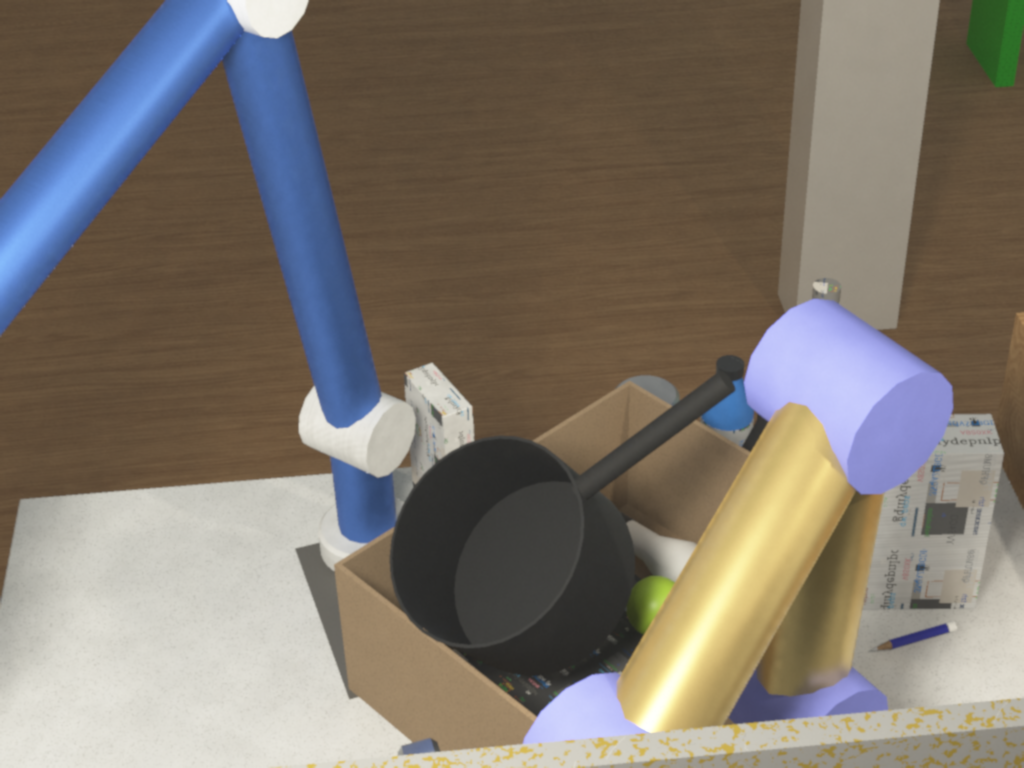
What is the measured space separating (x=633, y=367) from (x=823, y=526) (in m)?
2.125

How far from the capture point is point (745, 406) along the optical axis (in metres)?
1.888

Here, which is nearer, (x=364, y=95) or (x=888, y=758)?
(x=888, y=758)

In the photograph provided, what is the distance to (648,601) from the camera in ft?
5.706

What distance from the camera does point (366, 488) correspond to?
1823 millimetres

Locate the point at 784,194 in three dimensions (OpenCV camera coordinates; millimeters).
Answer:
(604, -420, 3893)

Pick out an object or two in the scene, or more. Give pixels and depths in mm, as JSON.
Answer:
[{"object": "pot", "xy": [522, 546], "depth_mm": 1692}]

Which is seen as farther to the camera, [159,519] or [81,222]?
[159,519]

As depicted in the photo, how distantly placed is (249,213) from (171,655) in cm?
220.6

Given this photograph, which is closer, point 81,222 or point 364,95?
point 81,222

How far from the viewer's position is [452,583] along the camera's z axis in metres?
1.709

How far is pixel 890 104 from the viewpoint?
316.7 cm

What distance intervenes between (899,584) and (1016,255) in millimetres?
2047

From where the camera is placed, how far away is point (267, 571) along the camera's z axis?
189.1cm

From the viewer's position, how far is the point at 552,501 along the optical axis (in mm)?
1695

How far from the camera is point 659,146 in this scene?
407.5 centimetres

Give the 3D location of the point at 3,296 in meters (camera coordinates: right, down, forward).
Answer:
(-0.375, -0.065, 1.297)

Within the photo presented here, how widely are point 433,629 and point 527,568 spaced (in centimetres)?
12.1
